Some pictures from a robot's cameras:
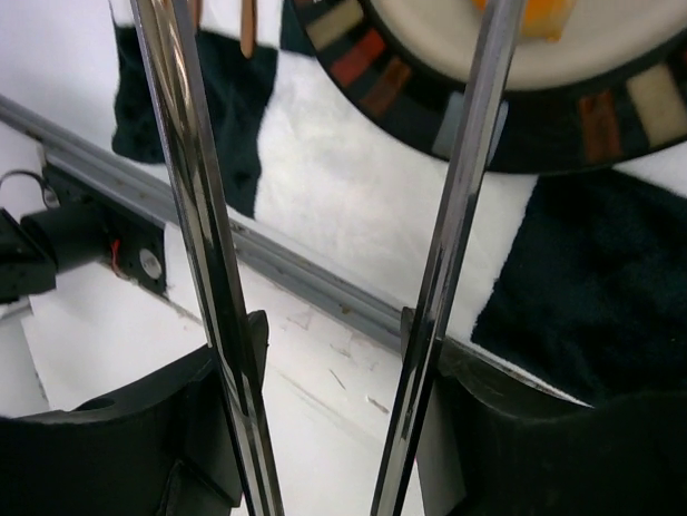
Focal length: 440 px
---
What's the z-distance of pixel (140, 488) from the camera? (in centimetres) 5.9cm
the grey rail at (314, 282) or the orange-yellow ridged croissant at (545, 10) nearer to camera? The orange-yellow ridged croissant
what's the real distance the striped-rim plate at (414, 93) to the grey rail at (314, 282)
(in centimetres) 15.4cm
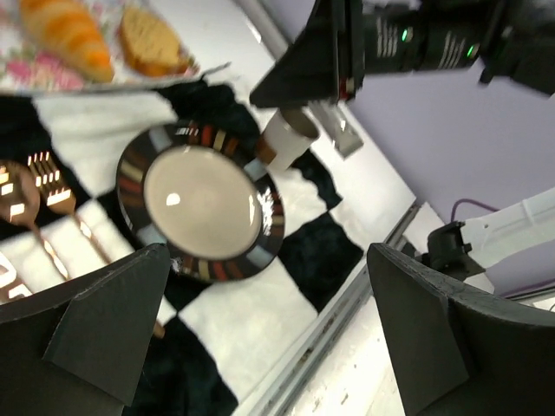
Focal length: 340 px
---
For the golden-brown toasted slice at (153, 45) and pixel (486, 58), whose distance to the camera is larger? The golden-brown toasted slice at (153, 45)
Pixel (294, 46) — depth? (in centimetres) 29.2cm
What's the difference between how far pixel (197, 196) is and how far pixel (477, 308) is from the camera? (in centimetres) 35.1cm
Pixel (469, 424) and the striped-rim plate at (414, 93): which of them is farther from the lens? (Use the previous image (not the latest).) The striped-rim plate at (414, 93)
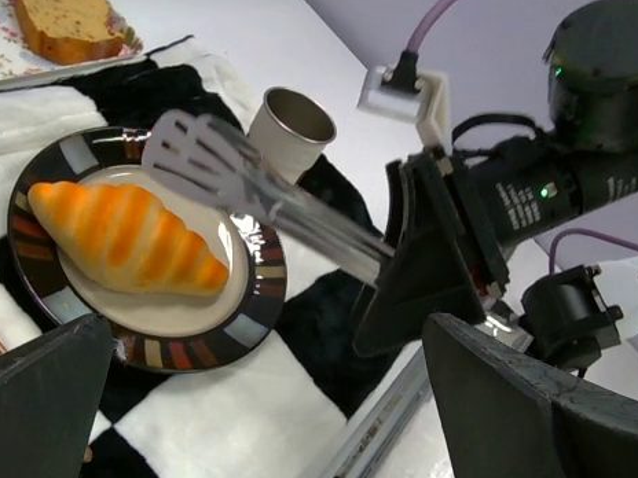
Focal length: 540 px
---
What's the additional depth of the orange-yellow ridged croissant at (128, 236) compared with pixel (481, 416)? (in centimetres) 25.0cm
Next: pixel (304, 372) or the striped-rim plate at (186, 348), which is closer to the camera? The striped-rim plate at (186, 348)
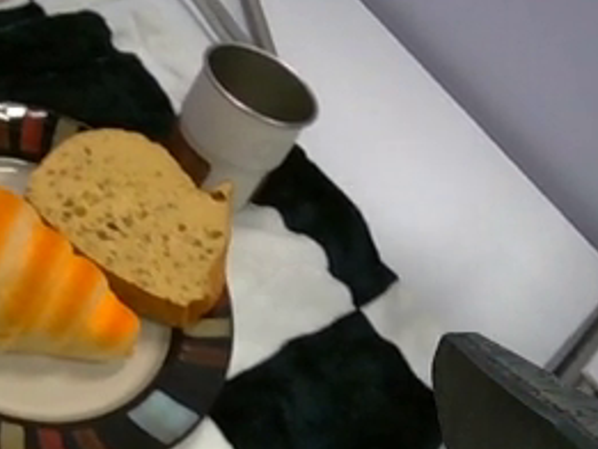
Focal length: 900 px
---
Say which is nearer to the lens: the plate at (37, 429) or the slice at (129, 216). The plate
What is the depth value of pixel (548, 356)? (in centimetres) 69.4cm
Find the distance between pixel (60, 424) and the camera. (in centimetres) 40.3cm
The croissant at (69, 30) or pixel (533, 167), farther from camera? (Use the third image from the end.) Pixel (533, 167)
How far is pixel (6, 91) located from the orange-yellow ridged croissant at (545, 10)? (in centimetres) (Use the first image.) 53.7cm
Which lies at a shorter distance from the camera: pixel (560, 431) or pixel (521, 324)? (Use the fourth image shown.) Pixel (560, 431)
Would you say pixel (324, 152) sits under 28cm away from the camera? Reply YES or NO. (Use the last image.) NO
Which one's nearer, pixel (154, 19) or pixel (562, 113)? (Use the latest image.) Pixel (154, 19)
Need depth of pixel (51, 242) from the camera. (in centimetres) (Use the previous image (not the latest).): 36.9cm
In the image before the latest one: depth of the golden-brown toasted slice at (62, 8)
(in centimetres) 50.4cm
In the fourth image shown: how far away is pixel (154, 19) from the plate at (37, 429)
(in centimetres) 35.3cm
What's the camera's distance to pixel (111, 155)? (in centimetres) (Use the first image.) 39.4cm
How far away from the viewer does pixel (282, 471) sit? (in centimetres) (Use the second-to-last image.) 38.4cm
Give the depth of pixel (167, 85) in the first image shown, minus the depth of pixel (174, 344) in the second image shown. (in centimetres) -25.7cm
